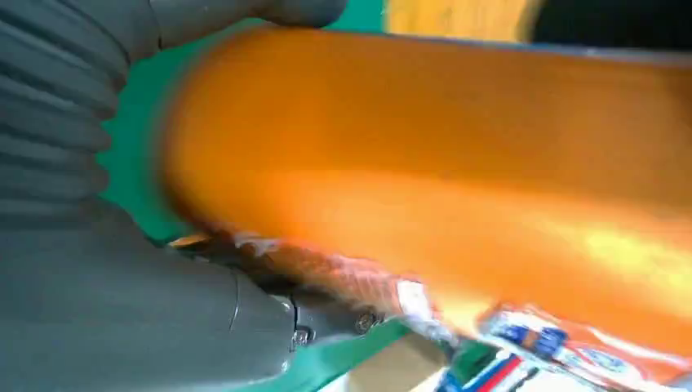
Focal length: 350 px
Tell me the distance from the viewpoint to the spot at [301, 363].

The camera is 619 mm from the spot at [301, 363].

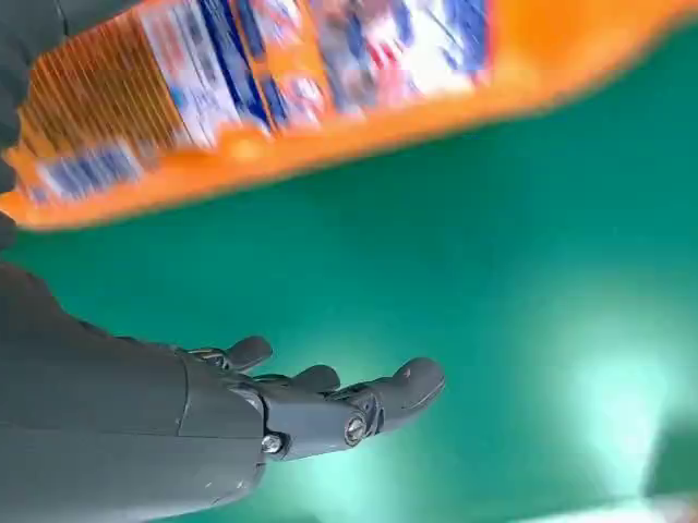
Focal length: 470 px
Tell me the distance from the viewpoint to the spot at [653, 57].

The camera is 204 mm from the spot at [653, 57].

